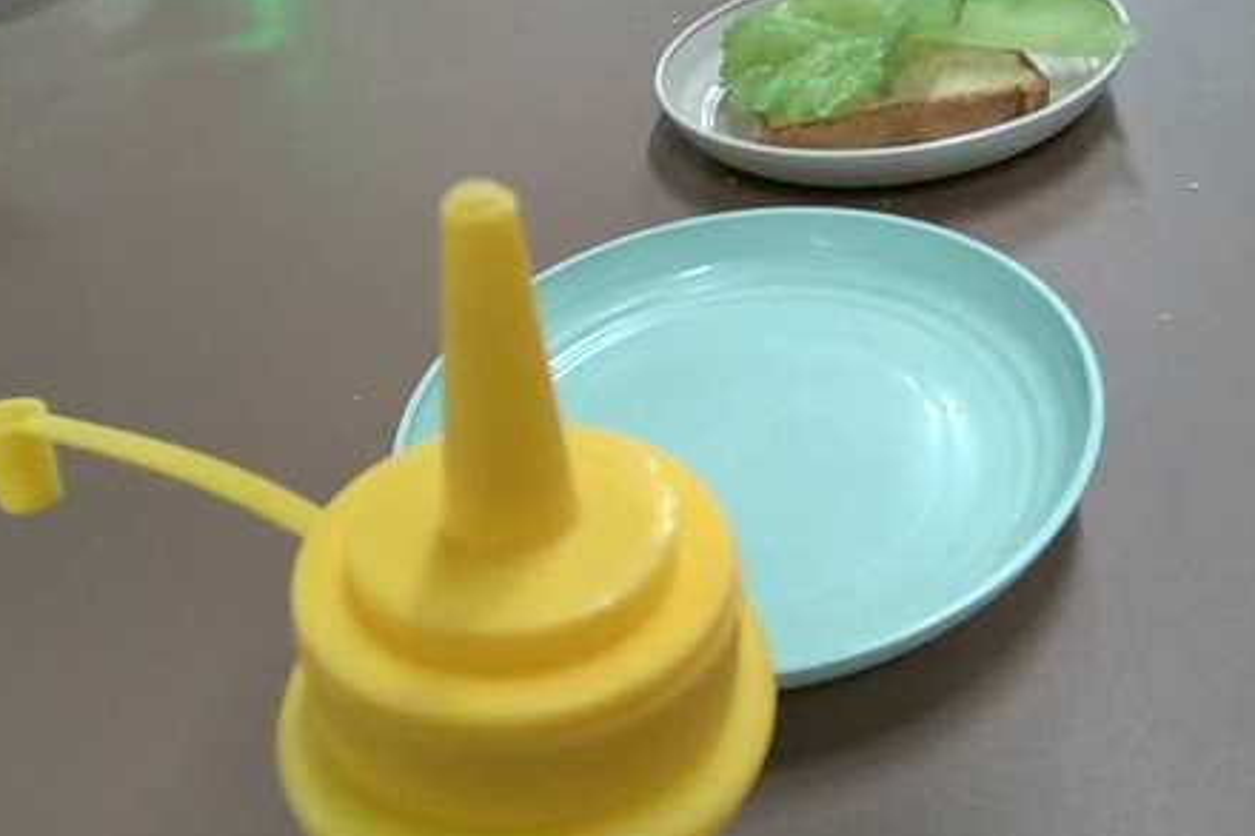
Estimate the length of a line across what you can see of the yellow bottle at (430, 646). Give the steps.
Actual size ~ 4.2 cm
Edge pixels: (280, 753), (683, 469)
Size in pixels = sqrt((683 - 280)**2 + (753 - 469)**2) = 493 px
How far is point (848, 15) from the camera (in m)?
0.481
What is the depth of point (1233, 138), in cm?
41.7
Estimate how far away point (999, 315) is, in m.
0.334
